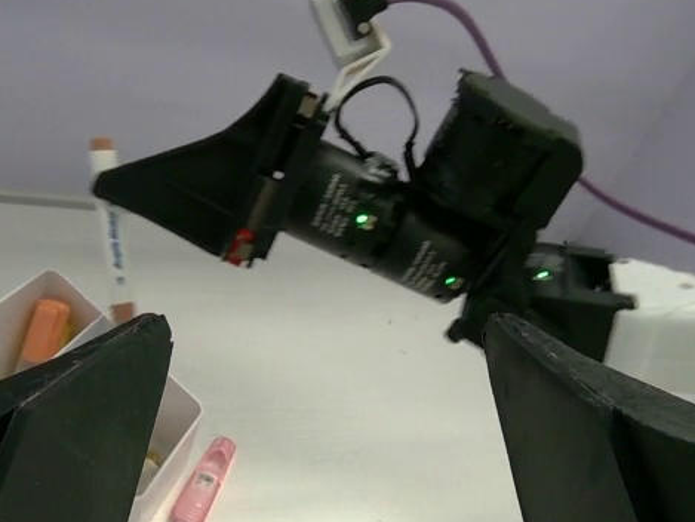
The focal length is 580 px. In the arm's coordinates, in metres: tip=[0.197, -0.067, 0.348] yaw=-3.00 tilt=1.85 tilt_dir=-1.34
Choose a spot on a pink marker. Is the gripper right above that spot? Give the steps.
Pink marker: pixel (200, 493)
Going straight down, the gripper lands: below the image
Offset right in the image ~ -0.009 m
Offset up in the image ~ 0.158 m
Image right, in the arm's axes = (cos(yaw), sin(yaw)) = (cos(-3.00), sin(-3.00)) = (-0.990, -0.141)
Image up, in the arm's axes = (-sin(yaw), cos(yaw)) = (0.141, -0.990)
Move = offset right * image right + offset up * image up = -0.009 * (-0.990, -0.141) + 0.158 * (0.141, -0.990) = (0.031, -0.155) m
Target = tip + move = (0.197, -0.067) + (0.031, -0.155) = (0.228, -0.222) m
Length of the move = sqrt(0.031**2 + (-0.155)**2) = 0.158 m
Lined up (within 0.02 m)? 0.158 >= 0.02, so no
